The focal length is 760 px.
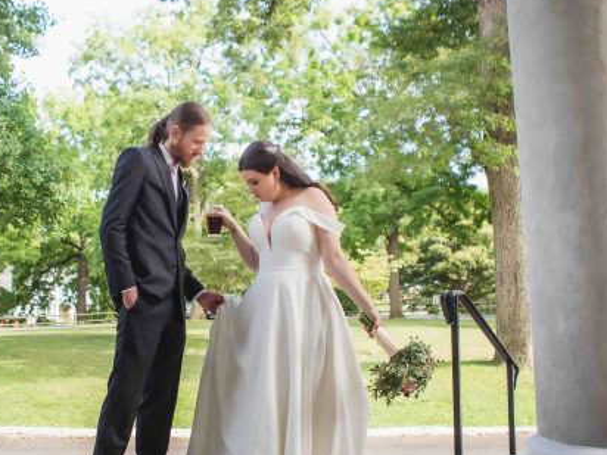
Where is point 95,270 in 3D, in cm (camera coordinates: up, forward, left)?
(-246, 4249, 1192)

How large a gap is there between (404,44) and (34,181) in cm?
914

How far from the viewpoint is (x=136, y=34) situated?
27618mm

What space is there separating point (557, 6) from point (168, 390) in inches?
111

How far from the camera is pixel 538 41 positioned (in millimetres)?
3956

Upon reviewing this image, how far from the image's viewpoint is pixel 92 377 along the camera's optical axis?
13607 millimetres

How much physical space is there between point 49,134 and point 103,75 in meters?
9.38

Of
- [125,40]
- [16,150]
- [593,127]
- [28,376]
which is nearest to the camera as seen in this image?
[593,127]

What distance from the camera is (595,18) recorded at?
3.87 meters

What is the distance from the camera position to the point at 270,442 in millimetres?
3809

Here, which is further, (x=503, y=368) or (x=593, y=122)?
(x=503, y=368)

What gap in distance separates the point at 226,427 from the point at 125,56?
84.3 ft

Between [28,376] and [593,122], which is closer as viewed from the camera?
[593,122]

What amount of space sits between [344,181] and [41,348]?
10.4 meters

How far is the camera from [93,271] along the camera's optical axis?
43.5m

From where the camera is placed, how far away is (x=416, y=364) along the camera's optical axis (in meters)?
4.33

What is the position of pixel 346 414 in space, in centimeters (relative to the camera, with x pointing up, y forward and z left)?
(-97, 402, -22)

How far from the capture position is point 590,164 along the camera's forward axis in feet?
12.5

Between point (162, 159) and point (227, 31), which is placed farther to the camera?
point (227, 31)

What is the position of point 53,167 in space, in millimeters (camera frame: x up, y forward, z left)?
(1477, 18034, 6117)

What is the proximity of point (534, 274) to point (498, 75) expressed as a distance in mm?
7974

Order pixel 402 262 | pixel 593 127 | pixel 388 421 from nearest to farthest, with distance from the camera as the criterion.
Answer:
pixel 593 127 < pixel 388 421 < pixel 402 262

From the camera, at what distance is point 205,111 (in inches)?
159
